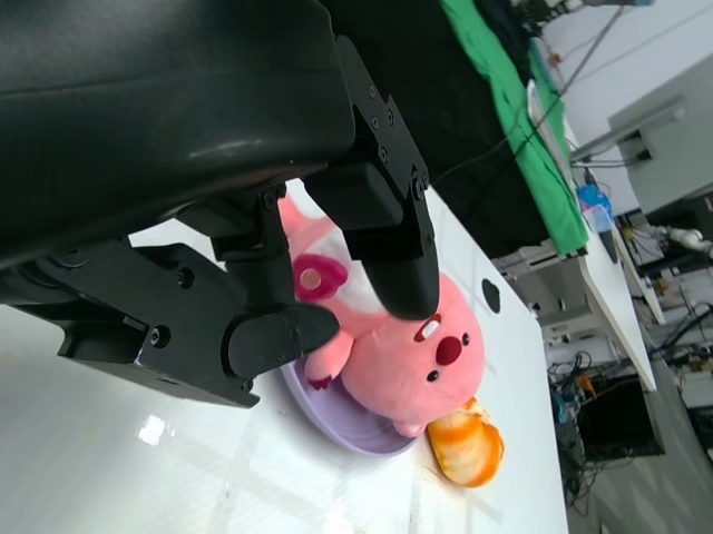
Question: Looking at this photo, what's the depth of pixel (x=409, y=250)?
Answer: 5.5 in

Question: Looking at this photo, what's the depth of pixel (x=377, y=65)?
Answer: 31.5 in

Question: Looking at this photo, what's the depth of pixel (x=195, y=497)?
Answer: 9.4 in

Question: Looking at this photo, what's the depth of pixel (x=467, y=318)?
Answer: 13.1 in

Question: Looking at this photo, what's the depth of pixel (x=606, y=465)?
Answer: 107.0 in

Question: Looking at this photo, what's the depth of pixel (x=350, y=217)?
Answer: 5.2 in

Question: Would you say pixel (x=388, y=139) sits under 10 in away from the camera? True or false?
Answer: True

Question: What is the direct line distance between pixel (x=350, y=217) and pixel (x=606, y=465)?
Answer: 128.0 in

